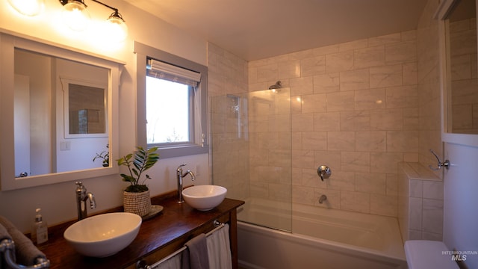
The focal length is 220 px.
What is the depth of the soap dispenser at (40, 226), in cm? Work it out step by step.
Edge pixels: (39, 208), (40, 244)
Real size ≈ 19.9 cm
Size in pixels = √((40 − 39)² + (244 − 208)²) = 36 px
Depth = focal length × real size ÷ size in pixels = 220 × 19.9 ÷ 36 = 121.6 cm
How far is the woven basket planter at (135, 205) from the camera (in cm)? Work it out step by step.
Edge pixels: (123, 204), (151, 204)
Real size ≈ 19.8 cm
Size in pixels = 151 − 123 = 28 px
Depth = focal length × real size ÷ size in pixels = 220 × 19.8 ÷ 28 = 155.6 cm
